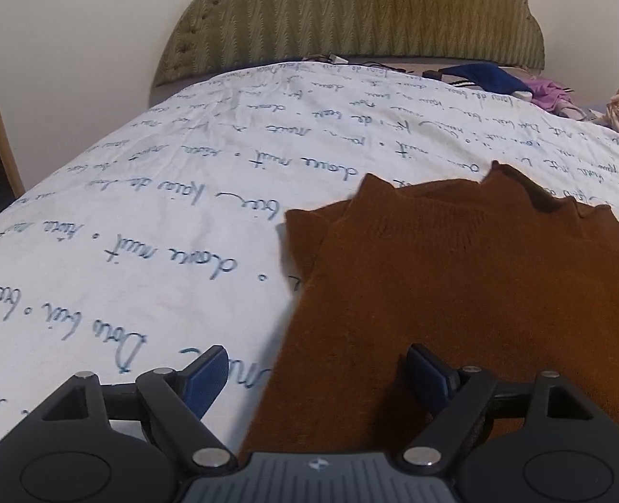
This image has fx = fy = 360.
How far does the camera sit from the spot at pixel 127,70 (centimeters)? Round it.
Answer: I'd say 75 cm.
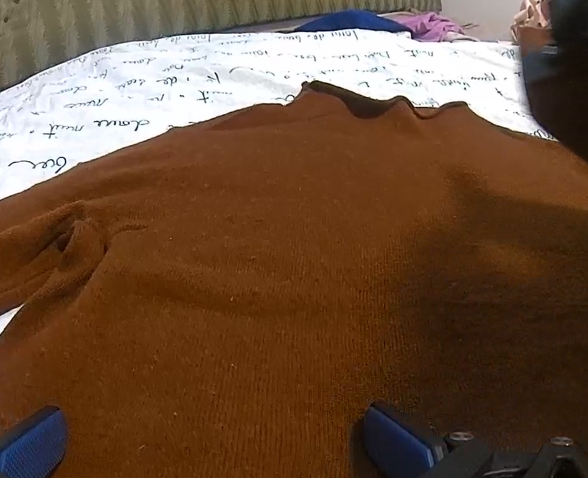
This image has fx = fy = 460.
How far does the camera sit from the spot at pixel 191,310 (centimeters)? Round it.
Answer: I'd say 18 cm.
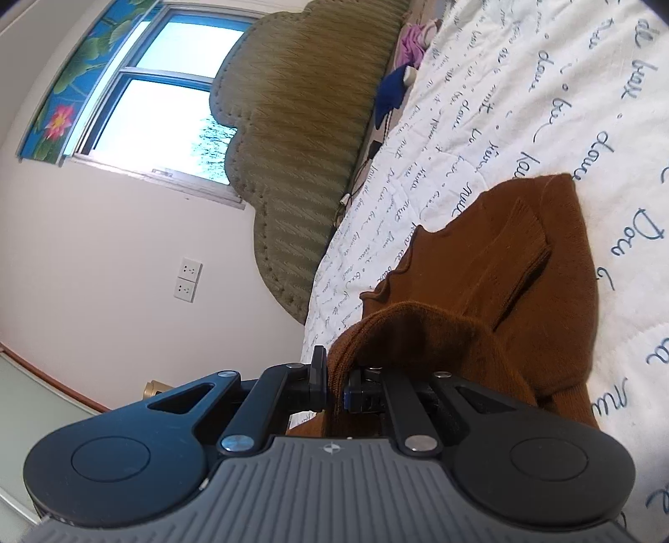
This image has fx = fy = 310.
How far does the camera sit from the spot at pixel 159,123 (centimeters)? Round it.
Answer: I'd say 123 cm.
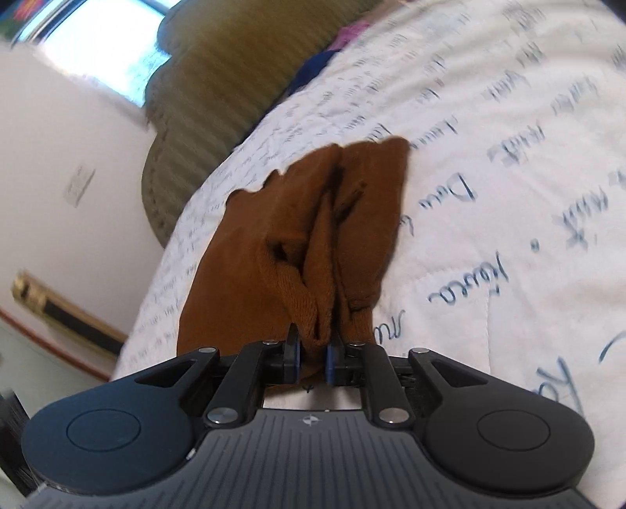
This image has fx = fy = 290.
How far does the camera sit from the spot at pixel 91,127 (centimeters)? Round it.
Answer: I'd say 91 cm.
